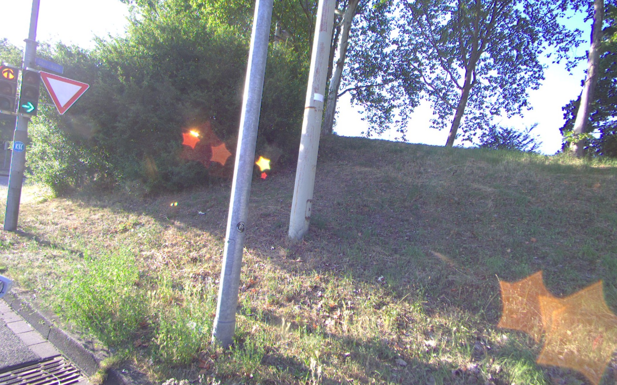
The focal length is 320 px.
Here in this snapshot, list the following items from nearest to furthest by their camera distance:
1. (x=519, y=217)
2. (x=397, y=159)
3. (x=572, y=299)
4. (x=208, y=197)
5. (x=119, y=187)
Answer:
(x=572, y=299), (x=519, y=217), (x=208, y=197), (x=119, y=187), (x=397, y=159)

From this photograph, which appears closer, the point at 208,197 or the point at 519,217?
the point at 519,217

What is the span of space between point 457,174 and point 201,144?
732cm

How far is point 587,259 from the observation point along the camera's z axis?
471cm

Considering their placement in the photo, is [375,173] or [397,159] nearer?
[375,173]

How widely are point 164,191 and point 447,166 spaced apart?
27.2 ft

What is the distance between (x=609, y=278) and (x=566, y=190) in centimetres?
423

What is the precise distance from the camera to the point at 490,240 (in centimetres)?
554

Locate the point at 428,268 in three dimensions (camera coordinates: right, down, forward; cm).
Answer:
(174, 94, 465)

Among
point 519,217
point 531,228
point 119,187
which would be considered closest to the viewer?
point 531,228

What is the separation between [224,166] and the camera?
9.12m

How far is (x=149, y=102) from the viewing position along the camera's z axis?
8819mm

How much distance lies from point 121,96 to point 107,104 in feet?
1.40

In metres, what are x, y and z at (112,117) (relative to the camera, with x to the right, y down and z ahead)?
(-5.66, -2.30, 9.08)

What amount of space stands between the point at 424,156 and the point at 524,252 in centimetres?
599

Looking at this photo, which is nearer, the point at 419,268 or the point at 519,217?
the point at 419,268

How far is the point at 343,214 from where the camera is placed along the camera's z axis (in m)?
6.73

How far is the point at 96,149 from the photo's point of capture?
8.71m

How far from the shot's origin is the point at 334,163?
10679mm

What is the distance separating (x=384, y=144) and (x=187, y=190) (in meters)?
7.64

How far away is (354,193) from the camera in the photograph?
795cm

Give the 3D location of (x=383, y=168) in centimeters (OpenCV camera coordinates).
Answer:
(229, -97, 987)

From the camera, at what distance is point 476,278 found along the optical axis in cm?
424
